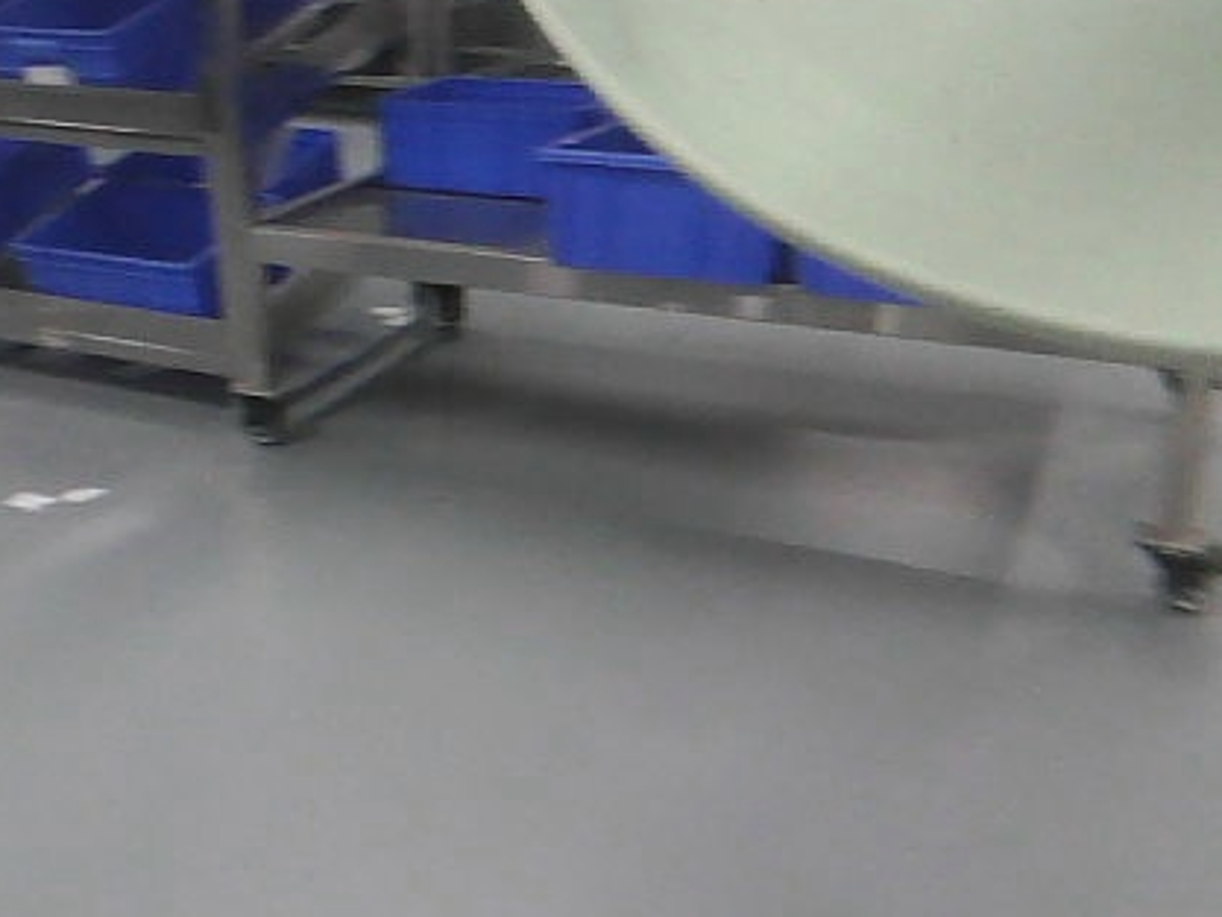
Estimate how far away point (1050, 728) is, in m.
1.700
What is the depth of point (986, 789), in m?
1.585
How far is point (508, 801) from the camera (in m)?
1.611
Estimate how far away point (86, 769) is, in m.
1.675
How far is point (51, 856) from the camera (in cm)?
152.1
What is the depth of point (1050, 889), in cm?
142.8
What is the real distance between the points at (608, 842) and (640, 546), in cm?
66.5
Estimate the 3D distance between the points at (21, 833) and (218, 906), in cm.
25.4
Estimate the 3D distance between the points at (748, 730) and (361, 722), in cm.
46.5
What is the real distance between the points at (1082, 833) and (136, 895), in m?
0.971
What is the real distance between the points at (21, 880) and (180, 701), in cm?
34.3
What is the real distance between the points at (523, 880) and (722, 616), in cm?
58.4
